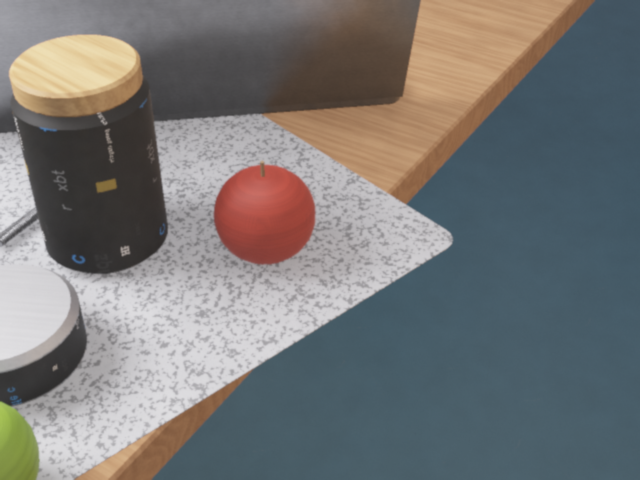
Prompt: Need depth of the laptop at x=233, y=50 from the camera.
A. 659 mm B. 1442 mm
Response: A. 659 mm

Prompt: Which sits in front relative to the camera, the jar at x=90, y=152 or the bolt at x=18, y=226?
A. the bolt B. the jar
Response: B. the jar

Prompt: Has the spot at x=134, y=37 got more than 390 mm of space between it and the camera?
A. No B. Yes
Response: B. Yes

